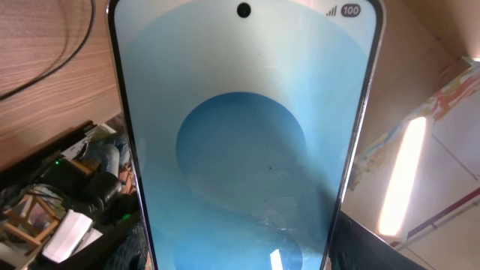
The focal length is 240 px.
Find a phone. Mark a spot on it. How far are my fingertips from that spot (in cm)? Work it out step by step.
Where the fingertips would meet: pixel (237, 221), depth: about 9.5 cm
Phone: pixel (244, 71), depth: about 6.8 cm
Forward = object depth - fingertip depth = 6.8 - 9.5 = -2.7 cm
Right of the fingertips: about 0.2 cm
Down from the fingertips: about -5.2 cm
Distance = sqrt(forward^2 + right^2 + down^2) = sqrt((-2.7)^2 + 0.2^2 + (-5.2)^2) = 5.9 cm
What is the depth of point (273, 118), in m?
0.07
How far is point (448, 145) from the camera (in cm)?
275.2
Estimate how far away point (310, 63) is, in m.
0.07
